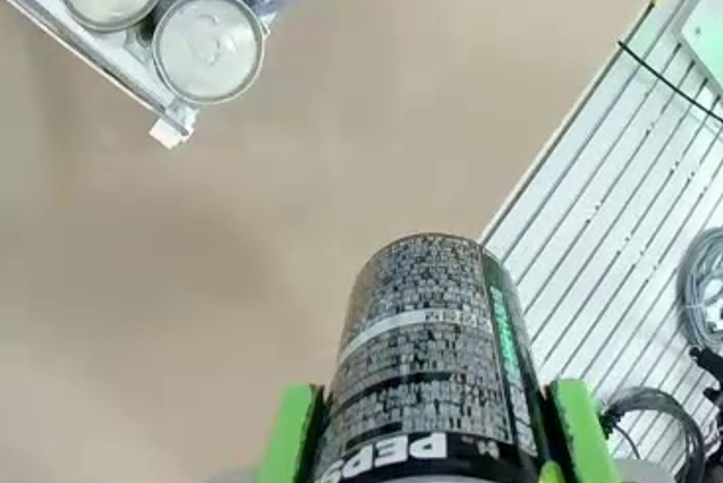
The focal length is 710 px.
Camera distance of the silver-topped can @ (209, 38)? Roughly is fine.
306 mm
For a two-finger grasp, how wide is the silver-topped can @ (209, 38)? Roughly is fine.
51 mm
